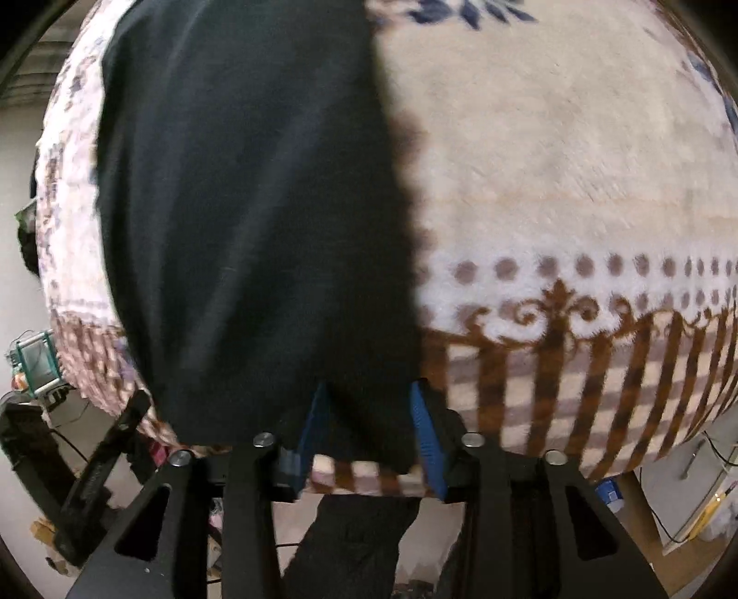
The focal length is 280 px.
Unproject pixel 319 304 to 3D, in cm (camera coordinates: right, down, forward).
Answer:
(-1.6, 0.0, 10.9)

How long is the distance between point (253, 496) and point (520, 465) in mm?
70

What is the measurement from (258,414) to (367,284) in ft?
0.300

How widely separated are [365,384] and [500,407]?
0.198 feet

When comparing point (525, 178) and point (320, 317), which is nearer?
point (525, 178)

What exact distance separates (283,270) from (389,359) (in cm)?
5.5

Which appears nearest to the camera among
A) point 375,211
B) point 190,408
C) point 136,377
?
point 375,211

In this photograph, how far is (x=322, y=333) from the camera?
0.113m

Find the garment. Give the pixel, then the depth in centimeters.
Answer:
[249,203], 10.5 centimeters

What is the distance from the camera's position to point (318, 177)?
9.5cm

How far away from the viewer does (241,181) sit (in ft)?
0.338

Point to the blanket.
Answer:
(577, 194)

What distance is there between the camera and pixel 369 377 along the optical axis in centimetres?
11.5

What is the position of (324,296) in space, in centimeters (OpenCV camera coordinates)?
(-1.4, -0.3, 10.8)

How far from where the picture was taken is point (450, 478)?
0.062 m

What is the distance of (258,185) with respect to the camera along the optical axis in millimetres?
102

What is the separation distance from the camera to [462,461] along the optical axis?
0.218 feet

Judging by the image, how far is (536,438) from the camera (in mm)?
107

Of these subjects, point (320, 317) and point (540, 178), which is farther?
point (320, 317)
